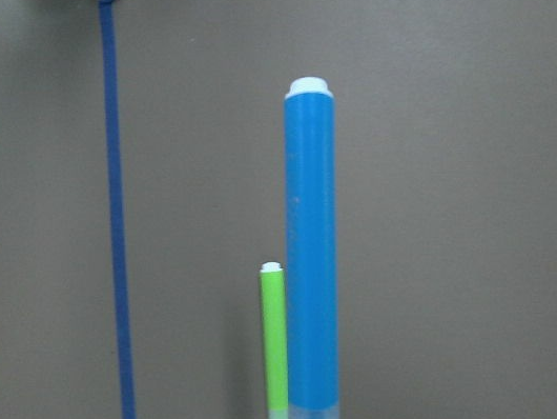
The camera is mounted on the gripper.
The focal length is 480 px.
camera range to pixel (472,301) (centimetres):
34
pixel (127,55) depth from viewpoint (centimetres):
37
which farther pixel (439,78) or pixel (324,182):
pixel (439,78)
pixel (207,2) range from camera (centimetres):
37
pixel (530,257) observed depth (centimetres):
34
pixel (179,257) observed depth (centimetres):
36
